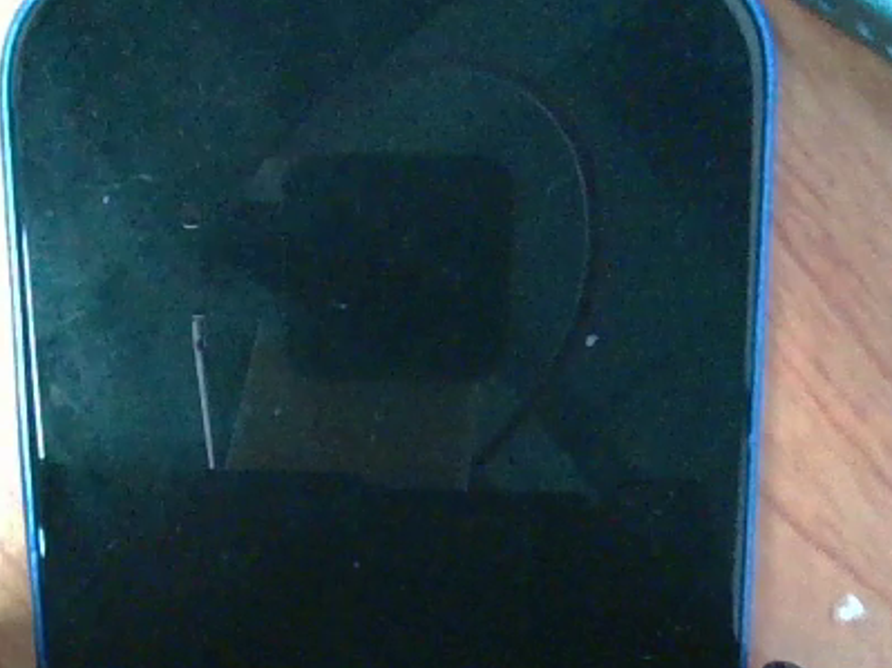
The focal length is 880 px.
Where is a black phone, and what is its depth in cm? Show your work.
Position in the image: (390, 226)
Edge pixels: (23, 435), (756, 435)
Span in pixels = 756 - 23 = 733 px
True span ≈ 7.5 cm
Distance = focal length * true span / span in pixels = 880 * 7.5 / 733 = 9.0 cm
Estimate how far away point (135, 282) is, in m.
0.087
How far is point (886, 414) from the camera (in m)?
0.091
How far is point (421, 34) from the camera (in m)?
0.083
